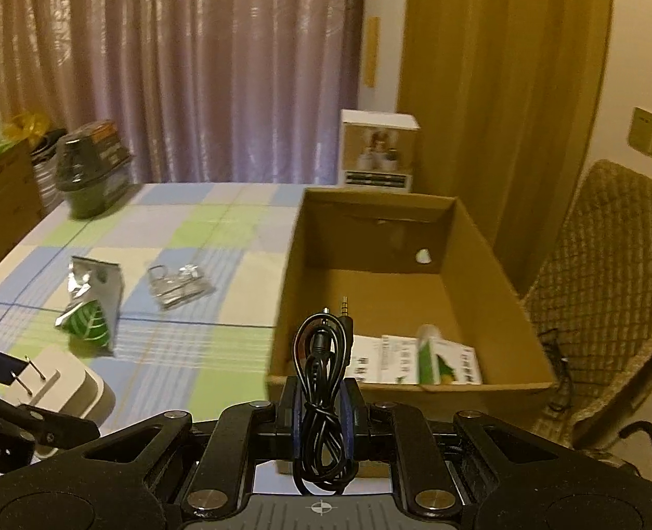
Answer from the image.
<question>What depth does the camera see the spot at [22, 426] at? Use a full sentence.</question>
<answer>The camera sees the spot at [22, 426] at a depth of 12.3 centimeters.</answer>
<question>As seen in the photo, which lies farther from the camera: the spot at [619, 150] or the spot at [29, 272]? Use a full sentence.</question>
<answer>Between the spot at [619, 150] and the spot at [29, 272], the one lying at greater depth is the spot at [619, 150].</answer>
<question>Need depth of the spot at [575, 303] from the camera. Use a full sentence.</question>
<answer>The distance from the camera to the spot at [575, 303] is 74.5 centimeters.</answer>
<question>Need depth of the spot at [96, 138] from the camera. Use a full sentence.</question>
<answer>From the lens, the spot at [96, 138] is about 66.1 centimeters away.</answer>
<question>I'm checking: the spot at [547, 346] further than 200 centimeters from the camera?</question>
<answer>No.</answer>
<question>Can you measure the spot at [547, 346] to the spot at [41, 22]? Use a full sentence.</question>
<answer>The distance from the spot at [547, 346] to the spot at [41, 22] is 237.8 centimeters.</answer>
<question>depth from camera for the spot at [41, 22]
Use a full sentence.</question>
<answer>The spot at [41, 22] is at a depth of 121.7 centimeters.</answer>
